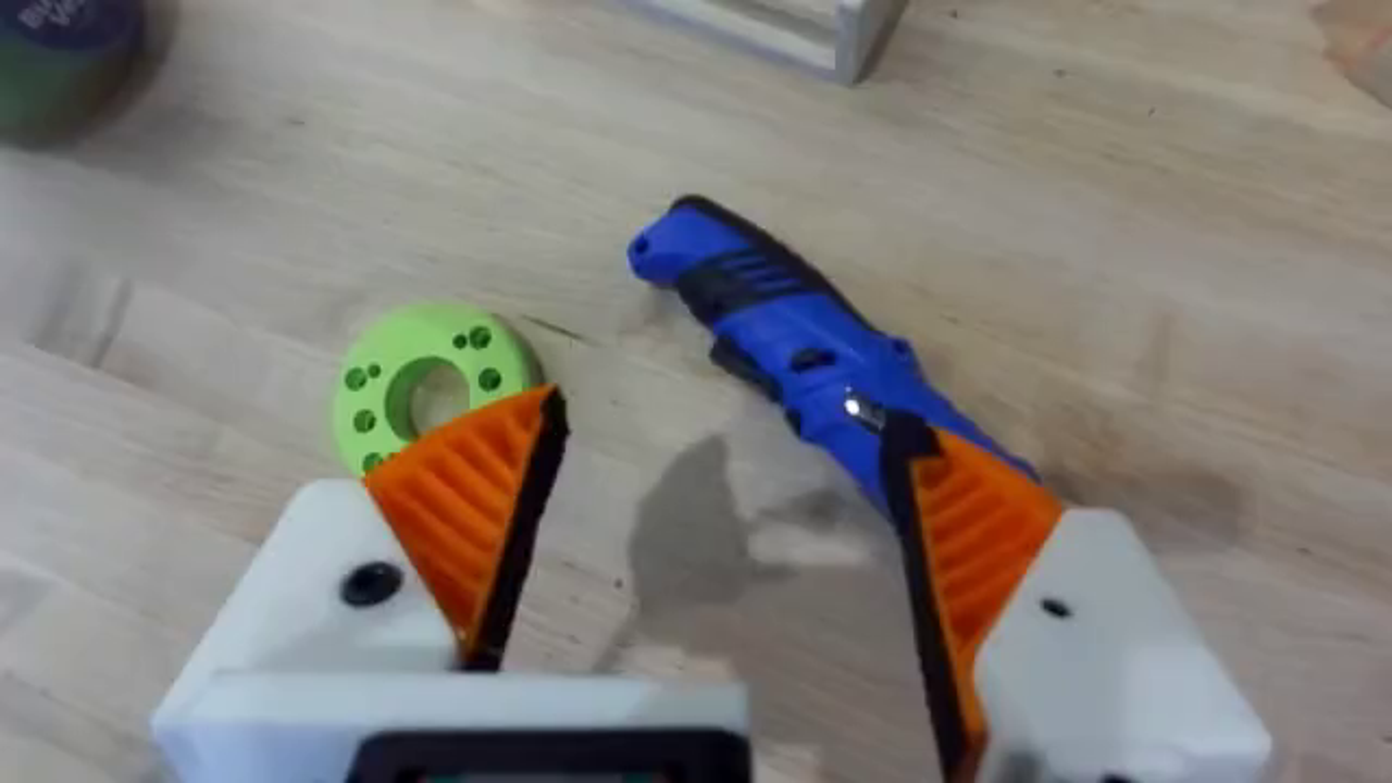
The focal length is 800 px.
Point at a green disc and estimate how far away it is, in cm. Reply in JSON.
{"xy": [431, 338], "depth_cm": 34.1}
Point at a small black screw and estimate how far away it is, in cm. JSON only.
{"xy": [375, 579], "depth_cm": 14.9}
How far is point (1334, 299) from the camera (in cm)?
31.8
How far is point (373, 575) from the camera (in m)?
0.149
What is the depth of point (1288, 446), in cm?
31.0
